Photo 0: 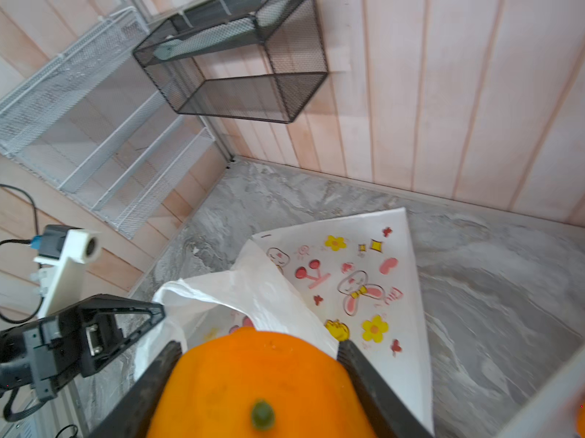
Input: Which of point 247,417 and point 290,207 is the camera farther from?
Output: point 290,207
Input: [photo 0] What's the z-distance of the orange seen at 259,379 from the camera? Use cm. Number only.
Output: 7.0
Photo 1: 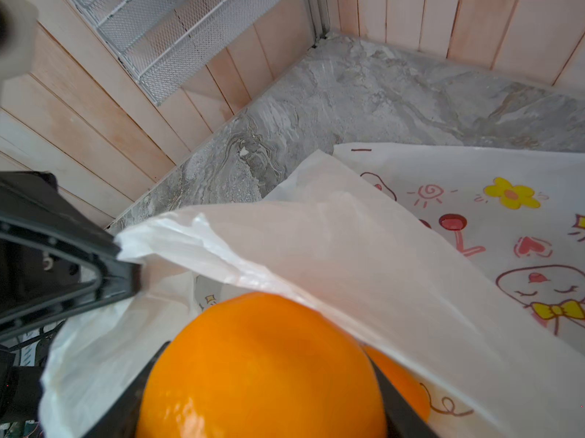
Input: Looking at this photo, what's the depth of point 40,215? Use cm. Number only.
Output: 7.7
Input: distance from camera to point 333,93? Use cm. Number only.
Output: 44.5
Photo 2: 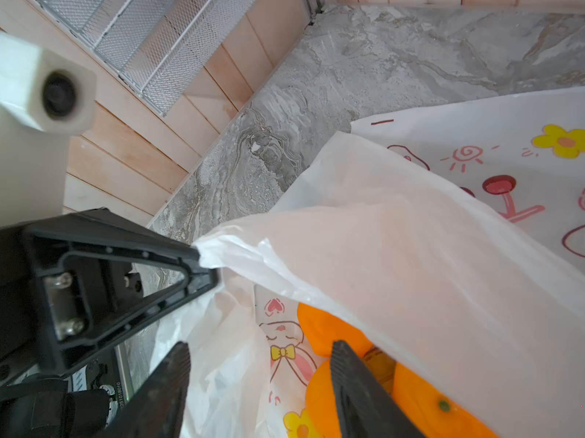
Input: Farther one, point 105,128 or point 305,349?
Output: point 105,128
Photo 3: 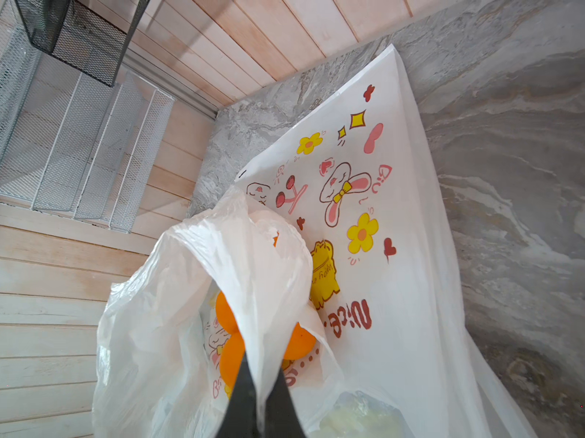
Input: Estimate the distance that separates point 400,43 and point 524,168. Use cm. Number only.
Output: 20.4
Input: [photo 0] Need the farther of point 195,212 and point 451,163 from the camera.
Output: point 195,212
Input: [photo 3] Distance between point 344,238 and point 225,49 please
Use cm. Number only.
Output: 45.5
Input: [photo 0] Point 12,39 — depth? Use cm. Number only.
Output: 38.7
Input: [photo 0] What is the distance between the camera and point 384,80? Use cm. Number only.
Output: 41.0
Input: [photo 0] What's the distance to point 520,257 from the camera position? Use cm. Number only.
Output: 40.6
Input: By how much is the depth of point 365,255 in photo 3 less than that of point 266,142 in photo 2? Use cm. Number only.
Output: 21.6
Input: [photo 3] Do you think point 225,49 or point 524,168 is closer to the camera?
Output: point 524,168
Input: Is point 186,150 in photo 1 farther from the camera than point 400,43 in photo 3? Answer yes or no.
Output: yes
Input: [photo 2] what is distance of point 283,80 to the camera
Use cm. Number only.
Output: 47.7
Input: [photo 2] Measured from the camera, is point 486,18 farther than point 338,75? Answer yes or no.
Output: no
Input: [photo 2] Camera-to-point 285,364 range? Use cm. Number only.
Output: 25.0
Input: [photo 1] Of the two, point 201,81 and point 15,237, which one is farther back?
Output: point 201,81
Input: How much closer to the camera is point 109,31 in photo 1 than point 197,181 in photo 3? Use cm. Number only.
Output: 41.6
